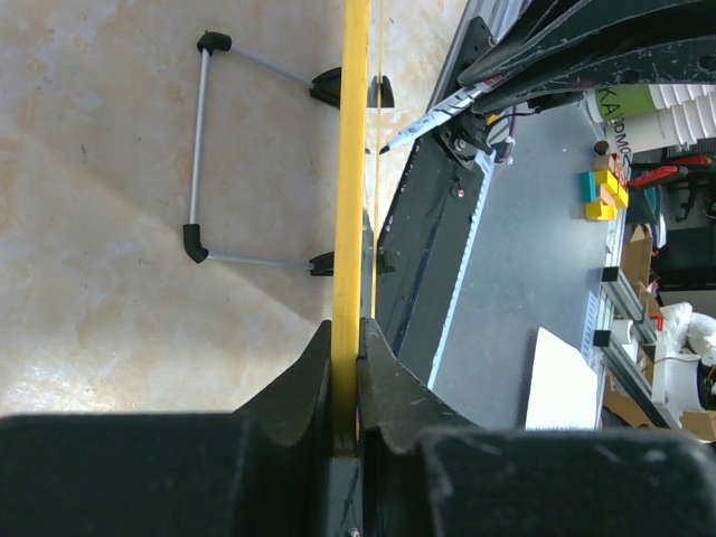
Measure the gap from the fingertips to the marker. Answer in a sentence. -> It's 0.172 meters.
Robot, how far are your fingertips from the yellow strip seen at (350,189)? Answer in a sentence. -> It measures 0.051 meters.
